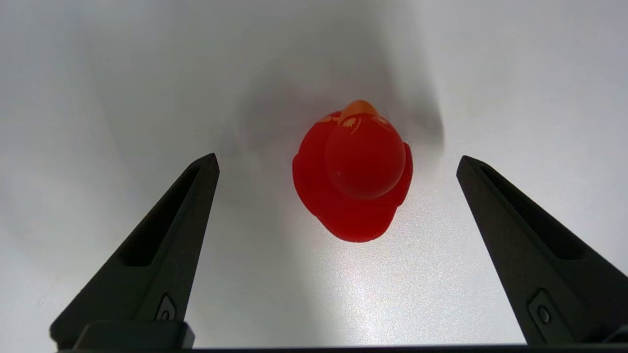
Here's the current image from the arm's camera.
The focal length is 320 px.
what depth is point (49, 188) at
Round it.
12 cm, roughly.
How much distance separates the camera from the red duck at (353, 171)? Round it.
The camera is 10 cm from the red duck at (353, 171).
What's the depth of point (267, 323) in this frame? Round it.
The camera is 15 cm from point (267, 323).
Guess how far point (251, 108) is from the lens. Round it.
It's 13 cm away.
